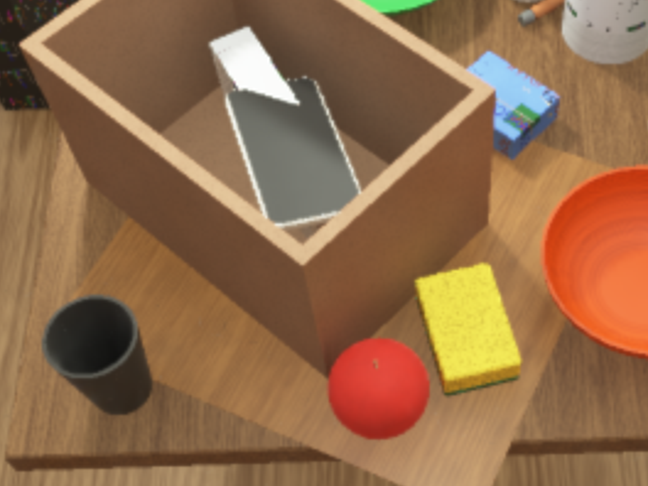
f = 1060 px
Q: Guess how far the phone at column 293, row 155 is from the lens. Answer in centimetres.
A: 84.7 centimetres.
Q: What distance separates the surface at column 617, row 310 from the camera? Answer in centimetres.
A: 85.4 centimetres.
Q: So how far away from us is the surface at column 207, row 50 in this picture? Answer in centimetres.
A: 98.8 centimetres.
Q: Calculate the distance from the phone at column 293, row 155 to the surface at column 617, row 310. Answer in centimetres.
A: 29.0 centimetres.
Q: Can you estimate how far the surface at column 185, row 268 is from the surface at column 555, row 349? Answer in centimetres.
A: 32.1 centimetres.
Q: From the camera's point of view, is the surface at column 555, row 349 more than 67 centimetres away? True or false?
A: True.
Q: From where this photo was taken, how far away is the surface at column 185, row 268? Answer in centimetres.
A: 92.3 centimetres.
